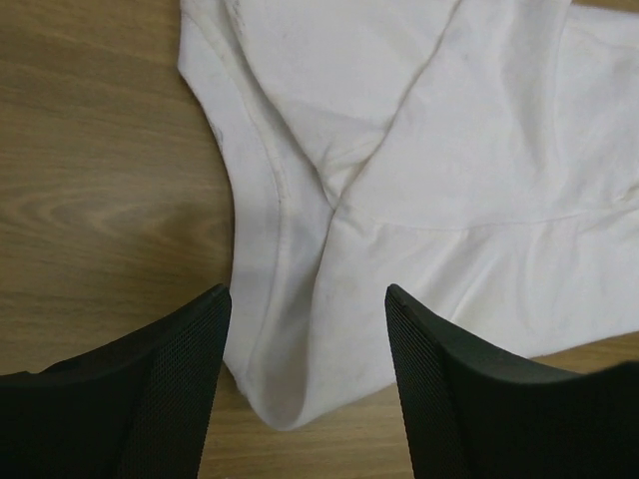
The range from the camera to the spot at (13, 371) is 16.8 cm.
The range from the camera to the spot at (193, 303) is 12.2 cm.
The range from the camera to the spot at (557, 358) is 28.2 cm.
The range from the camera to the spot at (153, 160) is 18.6 cm.
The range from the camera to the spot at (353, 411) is 22.6 cm.
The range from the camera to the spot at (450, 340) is 9.0 cm.
